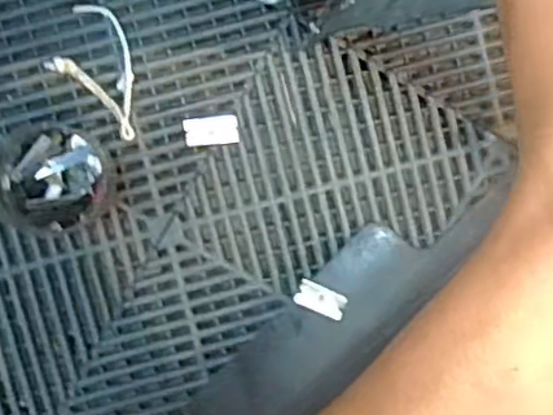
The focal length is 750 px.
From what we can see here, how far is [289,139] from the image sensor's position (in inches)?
23.59

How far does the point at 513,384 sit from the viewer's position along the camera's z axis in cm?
18.2

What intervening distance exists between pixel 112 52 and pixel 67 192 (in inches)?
4.49

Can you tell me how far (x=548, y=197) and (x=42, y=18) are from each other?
1.602ft

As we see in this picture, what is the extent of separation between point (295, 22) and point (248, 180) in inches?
5.12

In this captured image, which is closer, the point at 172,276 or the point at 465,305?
the point at 465,305

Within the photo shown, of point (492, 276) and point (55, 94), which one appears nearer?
point (492, 276)

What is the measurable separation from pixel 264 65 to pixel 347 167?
10.5cm

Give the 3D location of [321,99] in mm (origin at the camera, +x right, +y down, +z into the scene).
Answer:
(36, -86, 601)

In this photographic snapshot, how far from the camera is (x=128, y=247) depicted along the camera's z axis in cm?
59.4

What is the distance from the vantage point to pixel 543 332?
176 mm

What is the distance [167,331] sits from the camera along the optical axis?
0.607m

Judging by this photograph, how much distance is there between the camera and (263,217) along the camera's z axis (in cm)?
60.2

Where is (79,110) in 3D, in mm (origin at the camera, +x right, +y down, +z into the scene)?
(-154, -76, 584)

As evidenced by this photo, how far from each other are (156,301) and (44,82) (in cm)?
19.4

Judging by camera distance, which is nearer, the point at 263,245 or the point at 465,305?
the point at 465,305

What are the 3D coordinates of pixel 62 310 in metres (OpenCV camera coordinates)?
(-0.170, 0.082, 0.594)

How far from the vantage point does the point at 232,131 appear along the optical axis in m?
0.593

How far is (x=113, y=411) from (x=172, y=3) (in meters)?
0.331

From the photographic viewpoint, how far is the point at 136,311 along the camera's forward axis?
1.972ft

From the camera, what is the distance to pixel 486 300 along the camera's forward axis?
0.601ft
